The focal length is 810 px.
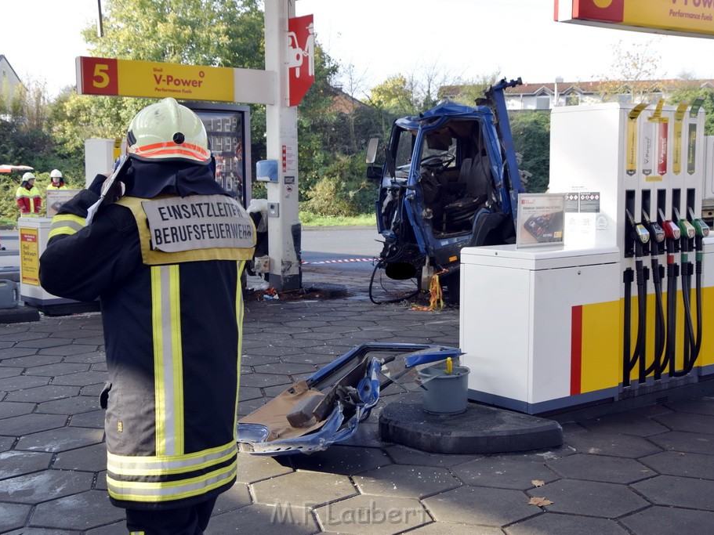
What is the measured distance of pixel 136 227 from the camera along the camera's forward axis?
2.49m

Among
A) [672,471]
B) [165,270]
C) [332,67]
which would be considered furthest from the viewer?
[332,67]

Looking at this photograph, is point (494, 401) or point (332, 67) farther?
point (332, 67)

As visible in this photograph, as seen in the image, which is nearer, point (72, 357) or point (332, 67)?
point (72, 357)

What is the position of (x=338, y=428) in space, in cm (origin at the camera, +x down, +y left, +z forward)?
(87, 10, 439)

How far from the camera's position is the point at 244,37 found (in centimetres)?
2999

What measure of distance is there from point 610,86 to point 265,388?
31.9 metres

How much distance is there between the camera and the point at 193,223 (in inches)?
101

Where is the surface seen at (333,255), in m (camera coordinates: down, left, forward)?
(-0.24, 0.48, 16.46)

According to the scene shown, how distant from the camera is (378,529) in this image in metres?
3.70

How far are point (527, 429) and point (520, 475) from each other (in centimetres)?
41

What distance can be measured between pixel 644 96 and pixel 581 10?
28.5 m

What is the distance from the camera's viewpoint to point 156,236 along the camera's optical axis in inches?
97.0

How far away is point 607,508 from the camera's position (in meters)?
3.91

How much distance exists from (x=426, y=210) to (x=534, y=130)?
63.8 feet

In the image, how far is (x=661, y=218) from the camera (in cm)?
568

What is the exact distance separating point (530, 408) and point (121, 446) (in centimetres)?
308

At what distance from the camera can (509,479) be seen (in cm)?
427

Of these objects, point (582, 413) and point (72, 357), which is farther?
point (72, 357)

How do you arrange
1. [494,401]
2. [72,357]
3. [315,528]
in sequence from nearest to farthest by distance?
[315,528]
[494,401]
[72,357]

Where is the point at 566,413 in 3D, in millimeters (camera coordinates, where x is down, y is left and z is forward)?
(941, -1344, 5233)

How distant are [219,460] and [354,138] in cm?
2776

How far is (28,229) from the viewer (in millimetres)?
9710
